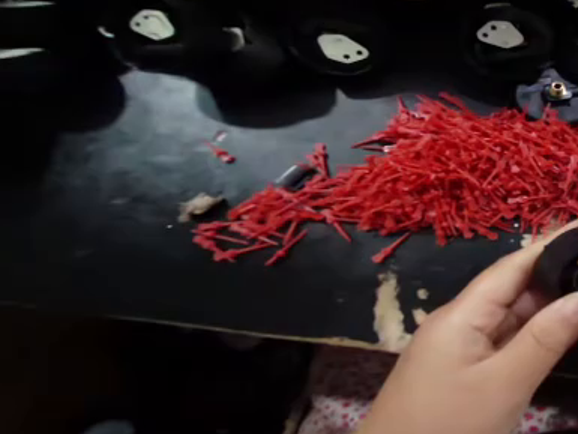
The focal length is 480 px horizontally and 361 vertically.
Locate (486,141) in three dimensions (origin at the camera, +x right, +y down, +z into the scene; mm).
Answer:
(84, -48, 238)

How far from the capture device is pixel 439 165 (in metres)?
0.249

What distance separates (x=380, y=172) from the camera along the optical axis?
0.268 m

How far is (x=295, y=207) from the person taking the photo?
0.960 feet

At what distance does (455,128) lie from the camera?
252mm

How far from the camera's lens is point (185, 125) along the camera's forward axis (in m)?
0.329

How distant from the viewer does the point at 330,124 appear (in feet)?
1.001

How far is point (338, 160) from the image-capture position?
29.5 centimetres

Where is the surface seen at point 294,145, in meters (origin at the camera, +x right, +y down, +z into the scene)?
(0.000, -0.053, 0.309)

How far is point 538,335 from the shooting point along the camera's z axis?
0.565ft

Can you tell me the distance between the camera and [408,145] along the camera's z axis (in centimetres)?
26.4
